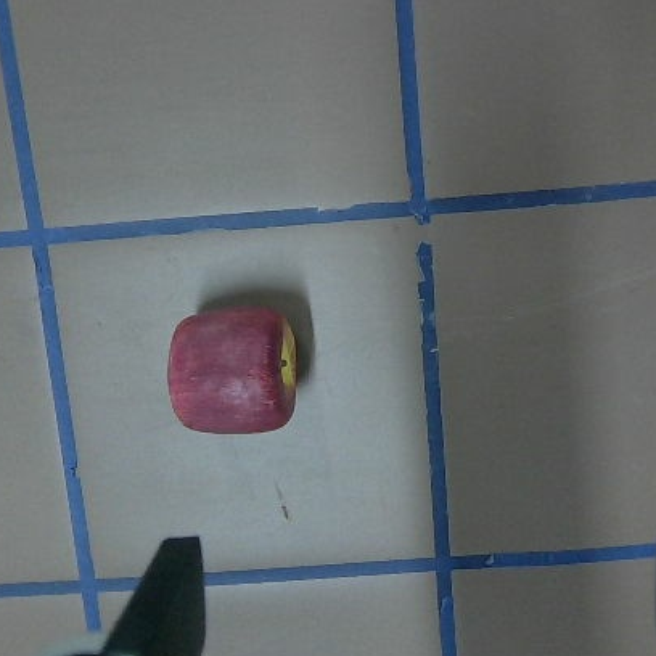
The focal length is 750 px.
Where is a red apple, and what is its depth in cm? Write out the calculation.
Position in the image: (230, 372)
Edge pixels: (233, 307), (233, 433)
Apparent size = 433 - 307 = 126 px
Actual size ~ 7.2 cm
Distance = focal length * actual size / apparent size = 750 * 7.2 / 126 = 42.9 cm
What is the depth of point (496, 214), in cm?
46.1
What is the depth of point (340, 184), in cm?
45.9
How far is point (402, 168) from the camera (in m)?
0.457
